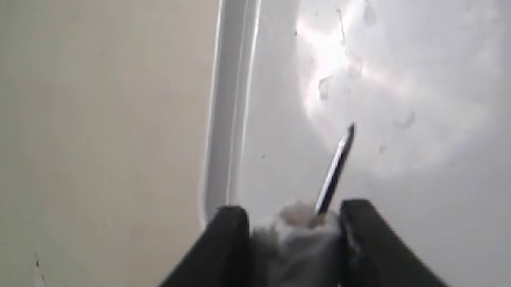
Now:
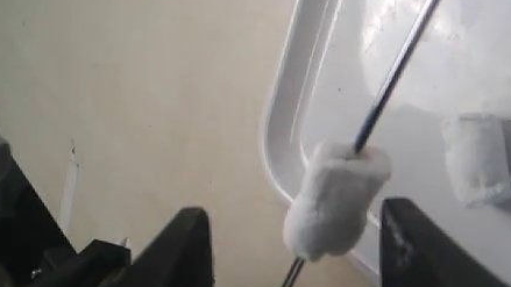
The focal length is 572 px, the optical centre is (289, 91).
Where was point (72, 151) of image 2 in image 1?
[36, 265]
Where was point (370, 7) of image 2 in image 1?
[276, 75]
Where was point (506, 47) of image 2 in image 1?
[389, 92]
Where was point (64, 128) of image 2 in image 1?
[27, 240]
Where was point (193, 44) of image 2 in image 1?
[133, 136]
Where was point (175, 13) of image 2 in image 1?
[113, 109]
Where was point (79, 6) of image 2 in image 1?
[28, 117]
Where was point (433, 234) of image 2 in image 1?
on the gripper
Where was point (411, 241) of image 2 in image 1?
on the gripper
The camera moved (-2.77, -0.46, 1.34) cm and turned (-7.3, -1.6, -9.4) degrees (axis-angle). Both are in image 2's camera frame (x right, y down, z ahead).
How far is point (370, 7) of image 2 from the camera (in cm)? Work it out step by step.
Match in image 1: (276, 75)
Lens distortion: small
Without the rotation = (276, 75) rotated by (7.3, 1.6, 9.4) degrees = (301, 1)
Disparity in x = 301 - 370 = -69 px
Pixels from centre = 301 - 289 = 12 px
Depth = (focal length · move right - pixels from centre · move ahead) / disparity = (572 · (-2.77) - 12 · 1.34) / (-69) = (-1584.44 - 16.08) / (-69) = -1600.52 / (-69) = 23.2 cm
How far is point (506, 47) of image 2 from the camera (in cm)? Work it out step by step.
Match in image 1: (389, 92)
Lens distortion: small
Without the rotation = (389, 92) rotated by (7.3, 1.6, 9.4) degrees = (411, 37)
Disparity in x = 411 - 506 = -95 px
Pixels from centre = 411 - 289 = 122 px
Depth = (focal length · move right - pixels from centre · move ahead) / disparity = (572 · (-2.77) - 122 · 1.34) / (-95) = (-1584.44 - 163.48) / (-95) = -1747.92 / (-95) = 18.4 cm
